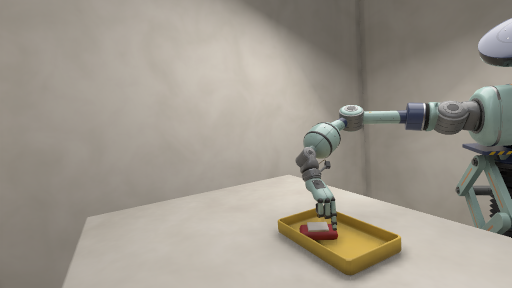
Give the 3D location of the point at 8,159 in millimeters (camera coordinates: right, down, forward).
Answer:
(-1519, 95, 1642)

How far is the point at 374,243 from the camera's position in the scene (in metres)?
0.81

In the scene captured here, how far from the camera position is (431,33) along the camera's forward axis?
2271 mm

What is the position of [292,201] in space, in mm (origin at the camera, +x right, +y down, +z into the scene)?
(174, 274, 1277)

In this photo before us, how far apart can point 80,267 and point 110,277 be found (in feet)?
0.49

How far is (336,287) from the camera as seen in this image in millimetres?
640

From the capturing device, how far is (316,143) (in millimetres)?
955

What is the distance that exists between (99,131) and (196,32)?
1.04 metres

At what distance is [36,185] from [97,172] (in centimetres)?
34.3

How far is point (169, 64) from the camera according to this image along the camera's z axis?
2035 mm

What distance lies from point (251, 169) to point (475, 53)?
1962 mm

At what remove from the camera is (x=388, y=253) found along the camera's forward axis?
0.74 m

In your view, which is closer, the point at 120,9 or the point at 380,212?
the point at 380,212

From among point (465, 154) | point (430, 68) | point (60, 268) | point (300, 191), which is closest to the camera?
point (300, 191)

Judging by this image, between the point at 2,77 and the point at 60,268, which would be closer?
the point at 2,77

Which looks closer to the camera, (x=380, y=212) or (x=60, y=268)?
(x=380, y=212)

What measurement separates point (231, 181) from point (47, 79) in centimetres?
147.3

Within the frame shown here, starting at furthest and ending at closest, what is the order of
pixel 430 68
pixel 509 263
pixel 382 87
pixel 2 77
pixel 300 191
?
pixel 382 87 > pixel 430 68 > pixel 2 77 > pixel 300 191 > pixel 509 263

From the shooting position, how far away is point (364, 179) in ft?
10.09

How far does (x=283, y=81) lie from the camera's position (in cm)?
250.4

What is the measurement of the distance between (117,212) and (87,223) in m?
0.14

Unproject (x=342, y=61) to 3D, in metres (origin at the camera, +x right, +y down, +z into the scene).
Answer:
(0.911, -0.869, 2.819)

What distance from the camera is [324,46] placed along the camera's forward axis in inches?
106.27
